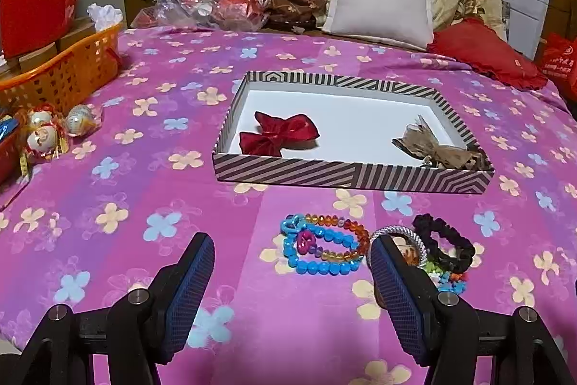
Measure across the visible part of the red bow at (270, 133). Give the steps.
Physical span ≈ 9.3 cm
Edge pixels: (240, 132), (317, 137)
Span in the image = sqrt((317 - 240)^2 + (137 - 132)^2) = 77 px
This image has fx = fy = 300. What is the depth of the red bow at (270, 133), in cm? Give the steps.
Distance = focal length * physical span / span in the image = 300 * 9.3 / 77 = 36.2 cm
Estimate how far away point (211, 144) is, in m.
0.37
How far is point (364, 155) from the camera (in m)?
0.36
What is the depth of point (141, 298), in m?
0.07
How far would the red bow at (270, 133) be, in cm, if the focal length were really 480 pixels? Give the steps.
Distance = focal length * physical span / span in the image = 480 * 9.3 / 77 = 58.0 cm
